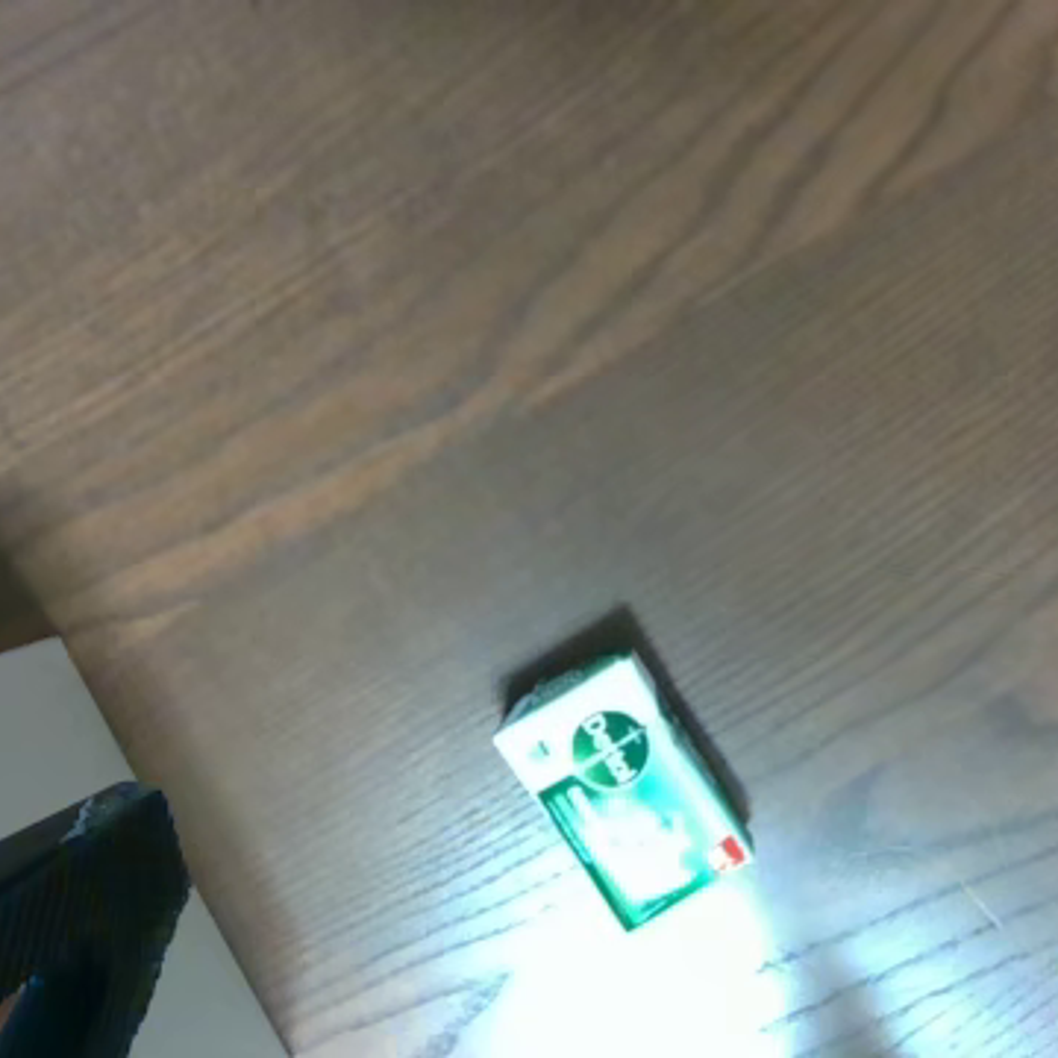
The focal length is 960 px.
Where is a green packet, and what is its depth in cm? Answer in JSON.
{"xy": [595, 747], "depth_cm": 32.8}
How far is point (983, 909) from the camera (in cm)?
36.0
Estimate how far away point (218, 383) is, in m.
0.348
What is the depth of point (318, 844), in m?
0.361
